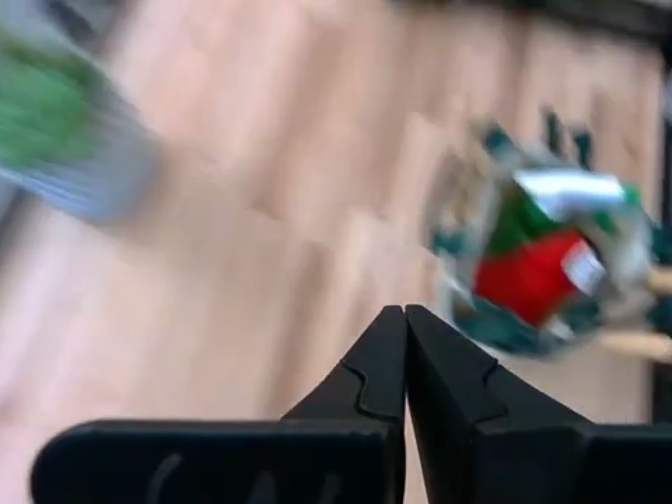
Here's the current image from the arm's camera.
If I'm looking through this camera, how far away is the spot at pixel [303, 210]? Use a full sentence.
The distance between the camera and the spot at pixel [303, 210] comes out to 52.1 cm.
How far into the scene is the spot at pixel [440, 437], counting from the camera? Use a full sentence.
The spot at pixel [440, 437] is at a depth of 7.3 cm.
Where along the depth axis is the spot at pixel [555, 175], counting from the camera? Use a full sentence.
From where the picture was taken, the spot at pixel [555, 175] is about 39.3 cm away.
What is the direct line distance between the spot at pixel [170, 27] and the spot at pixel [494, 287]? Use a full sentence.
The distance from the spot at pixel [170, 27] to the spot at pixel [494, 287] is 50.5 cm.
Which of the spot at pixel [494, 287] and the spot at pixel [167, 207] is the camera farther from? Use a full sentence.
Checking the spot at pixel [494, 287] against the spot at pixel [167, 207], the farther from the camera turns out to be the spot at pixel [167, 207].
